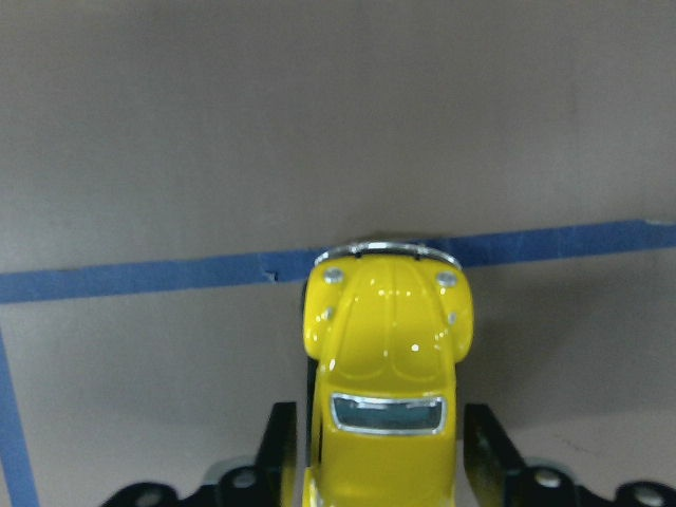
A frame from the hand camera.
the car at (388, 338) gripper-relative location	0.001 meters right / 0.036 meters up / 0.017 meters back.
